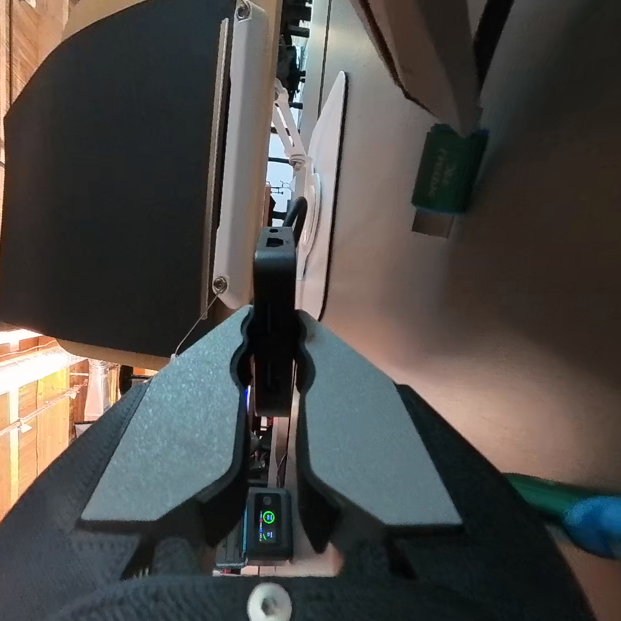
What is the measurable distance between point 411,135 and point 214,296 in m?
0.167

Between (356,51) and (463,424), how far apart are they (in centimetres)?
31.6

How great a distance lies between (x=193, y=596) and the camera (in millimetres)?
46

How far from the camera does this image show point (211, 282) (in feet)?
0.941

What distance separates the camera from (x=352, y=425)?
0.082 m

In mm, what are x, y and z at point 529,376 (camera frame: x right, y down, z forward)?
(58, 19, 106)

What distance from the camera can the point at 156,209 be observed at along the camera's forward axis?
1.014 feet

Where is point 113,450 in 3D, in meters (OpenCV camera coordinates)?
(-0.040, 0.029, 0.070)

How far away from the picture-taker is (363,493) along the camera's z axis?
67 mm

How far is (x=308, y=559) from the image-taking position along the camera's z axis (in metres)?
0.312

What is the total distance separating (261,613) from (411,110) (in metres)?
0.221

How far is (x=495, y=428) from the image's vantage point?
0.116 metres

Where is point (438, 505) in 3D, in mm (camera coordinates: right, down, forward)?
(22, 35, 66)

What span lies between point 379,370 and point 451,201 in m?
0.076

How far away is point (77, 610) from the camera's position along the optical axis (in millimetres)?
43

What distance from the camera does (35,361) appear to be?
3.278 metres
